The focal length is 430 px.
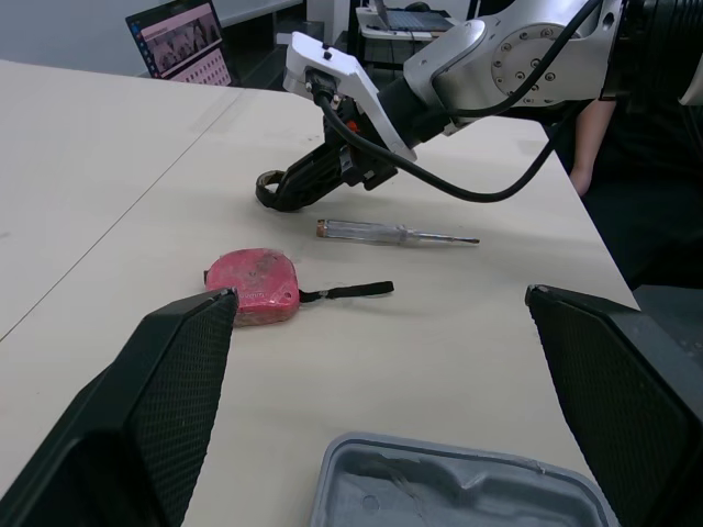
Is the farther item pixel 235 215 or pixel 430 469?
pixel 235 215

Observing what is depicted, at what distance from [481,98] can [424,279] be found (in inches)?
5.07

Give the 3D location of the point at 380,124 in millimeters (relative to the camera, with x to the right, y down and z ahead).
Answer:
(24, -100, 297)

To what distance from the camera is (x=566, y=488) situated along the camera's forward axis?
18.5 cm

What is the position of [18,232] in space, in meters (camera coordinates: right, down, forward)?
(-0.254, -0.030, 0.335)

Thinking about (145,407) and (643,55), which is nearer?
(145,407)

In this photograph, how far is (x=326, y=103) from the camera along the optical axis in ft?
0.91

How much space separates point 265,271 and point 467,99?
17.9 cm

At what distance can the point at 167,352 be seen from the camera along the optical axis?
0.07m

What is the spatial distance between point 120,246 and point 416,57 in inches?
10.17

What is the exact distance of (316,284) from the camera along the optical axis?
0.987 ft

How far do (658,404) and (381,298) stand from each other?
0.24 meters

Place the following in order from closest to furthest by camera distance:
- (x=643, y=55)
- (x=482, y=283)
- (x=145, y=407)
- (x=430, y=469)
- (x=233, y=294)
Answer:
(x=145, y=407) < (x=233, y=294) < (x=430, y=469) < (x=643, y=55) < (x=482, y=283)

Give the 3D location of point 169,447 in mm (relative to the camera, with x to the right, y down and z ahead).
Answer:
(-27, 27, 67)

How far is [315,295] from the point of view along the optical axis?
0.28 meters

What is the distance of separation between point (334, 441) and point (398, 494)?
1.41 inches

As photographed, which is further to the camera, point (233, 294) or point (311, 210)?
point (311, 210)

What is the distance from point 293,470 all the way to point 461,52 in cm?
26.4

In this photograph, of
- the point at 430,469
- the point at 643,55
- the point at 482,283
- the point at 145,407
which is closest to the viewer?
the point at 145,407

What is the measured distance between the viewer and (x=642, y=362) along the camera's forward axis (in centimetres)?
6.4

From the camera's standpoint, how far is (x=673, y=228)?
2.792 feet

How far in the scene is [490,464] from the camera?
194mm

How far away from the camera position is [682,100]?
23.7 centimetres
